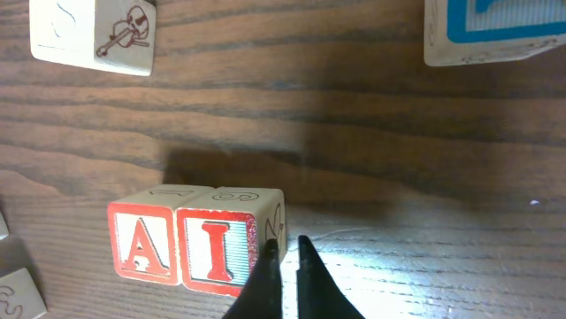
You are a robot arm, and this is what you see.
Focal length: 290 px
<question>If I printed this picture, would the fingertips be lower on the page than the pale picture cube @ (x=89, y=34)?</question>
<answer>Yes.</answer>
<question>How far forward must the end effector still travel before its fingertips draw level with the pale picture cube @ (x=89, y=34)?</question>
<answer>About 0.034 metres, forward only.</answer>
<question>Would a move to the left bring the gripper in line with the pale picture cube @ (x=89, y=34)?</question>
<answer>Yes</answer>
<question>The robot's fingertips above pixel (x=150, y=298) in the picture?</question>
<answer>Yes.</answer>
